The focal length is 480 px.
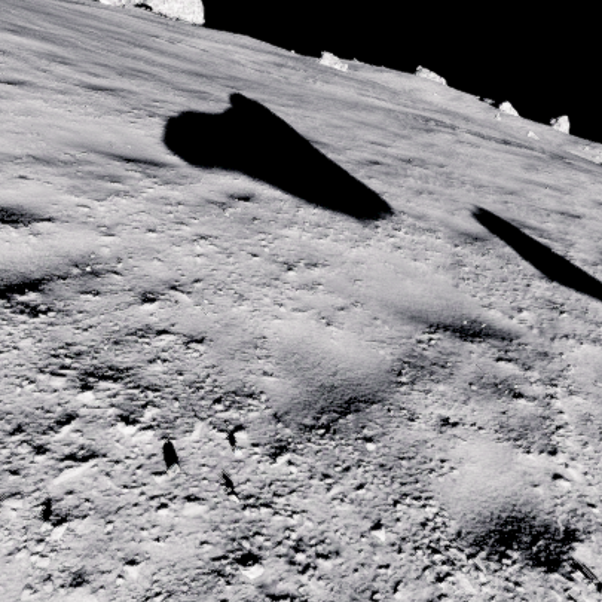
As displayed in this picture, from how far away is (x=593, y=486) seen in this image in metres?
2.91

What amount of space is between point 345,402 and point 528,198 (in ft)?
27.2

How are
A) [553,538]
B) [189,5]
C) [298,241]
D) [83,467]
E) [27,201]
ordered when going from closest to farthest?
[83,467], [553,538], [27,201], [298,241], [189,5]

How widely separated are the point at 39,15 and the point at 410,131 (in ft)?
34.5

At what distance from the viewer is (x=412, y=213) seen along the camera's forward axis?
649cm

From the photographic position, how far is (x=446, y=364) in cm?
359

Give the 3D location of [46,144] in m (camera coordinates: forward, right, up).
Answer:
(5.07, -2.74, 1.70)

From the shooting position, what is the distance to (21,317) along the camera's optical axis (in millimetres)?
2827

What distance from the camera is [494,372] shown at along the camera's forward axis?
12.1ft

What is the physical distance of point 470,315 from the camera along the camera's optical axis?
437 cm

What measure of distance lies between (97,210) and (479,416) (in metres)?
3.49

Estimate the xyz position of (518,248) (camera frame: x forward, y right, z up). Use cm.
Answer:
(641, 296, 73)

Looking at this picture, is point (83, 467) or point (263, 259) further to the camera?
point (263, 259)

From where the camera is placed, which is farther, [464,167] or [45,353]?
[464,167]

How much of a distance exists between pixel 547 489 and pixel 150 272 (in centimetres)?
296

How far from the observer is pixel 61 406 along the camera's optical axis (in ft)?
7.84

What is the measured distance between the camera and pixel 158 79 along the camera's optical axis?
9.77 meters

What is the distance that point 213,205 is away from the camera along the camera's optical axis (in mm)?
4903

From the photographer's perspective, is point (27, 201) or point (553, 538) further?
point (27, 201)

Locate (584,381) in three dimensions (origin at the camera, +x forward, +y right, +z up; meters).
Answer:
(3.93, 2.34, -0.65)

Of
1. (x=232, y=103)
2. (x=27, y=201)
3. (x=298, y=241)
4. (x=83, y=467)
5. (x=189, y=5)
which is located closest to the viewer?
(x=83, y=467)

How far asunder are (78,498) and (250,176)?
4.64 metres

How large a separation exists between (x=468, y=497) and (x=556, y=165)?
47.1 feet
